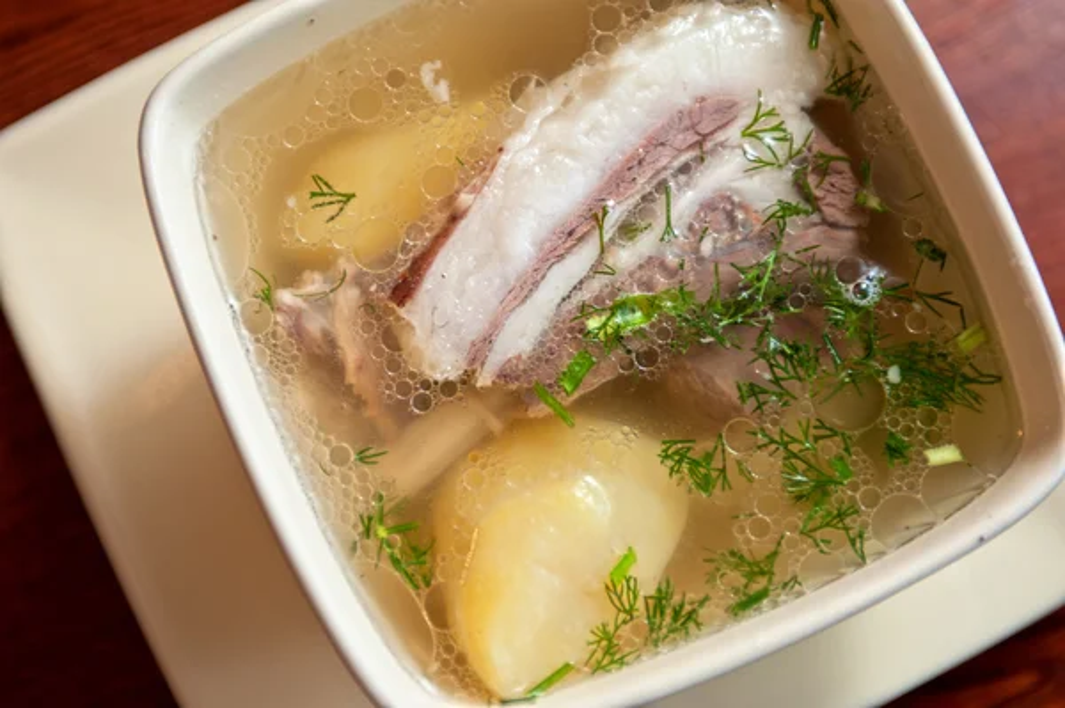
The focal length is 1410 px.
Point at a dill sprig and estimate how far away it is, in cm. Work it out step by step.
Location: (618, 623)
Opposite edges: (602, 671), (631, 549)
Apparent span = √((631 - 602)² + (671 - 549)²) = 125 px
Actual span ≈ 2.0 cm
Distance from the camera = focal length × actual span / apparent span = 1410 × 2.0 / 125 = 22.6 cm
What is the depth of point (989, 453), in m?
0.223
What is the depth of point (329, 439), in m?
0.232
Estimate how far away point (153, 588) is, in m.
0.238
